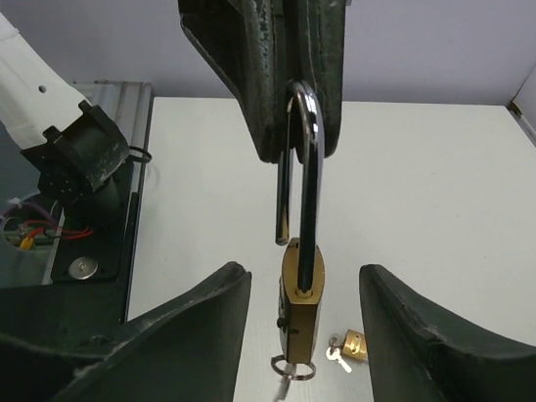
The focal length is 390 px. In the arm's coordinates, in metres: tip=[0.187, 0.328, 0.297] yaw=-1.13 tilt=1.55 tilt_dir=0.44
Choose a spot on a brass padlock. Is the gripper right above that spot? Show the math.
Brass padlock: pixel (300, 308)
Going straight down, the gripper lands at: (304, 270)
Gap right in the picture ≈ -0.004 m
Gap up in the picture ≈ -0.029 m
Picture right, in the arm's axes = (cos(yaw), sin(yaw)) = (cos(-1.13), sin(-1.13)) = (0.427, -0.904)
Picture up, in the arm's axes = (-sin(yaw), cos(yaw)) = (0.904, 0.427)
Move = gap right × picture right + gap up × picture up = -0.004 × (0.427, -0.904) + (-0.029) × (0.904, 0.427) = (-0.028, -0.009) m
Target = tip + move = (0.187, 0.328) + (-0.028, -0.009) = (0.159, 0.319) m
Distance to move = √((-0.028)² + (-0.009)²) = 0.029 m
Lined up (within 0.02 m)? 0.029 ≥ 0.02, so no
